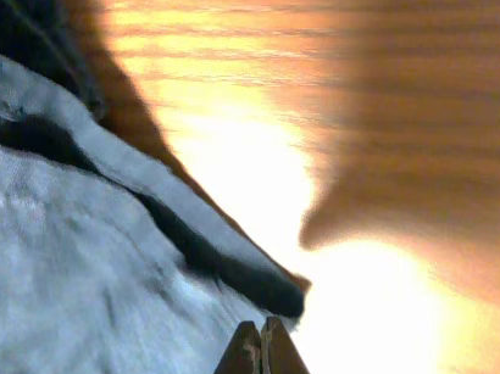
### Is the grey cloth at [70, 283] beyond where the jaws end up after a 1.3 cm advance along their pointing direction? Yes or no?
yes

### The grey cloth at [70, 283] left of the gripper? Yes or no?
yes

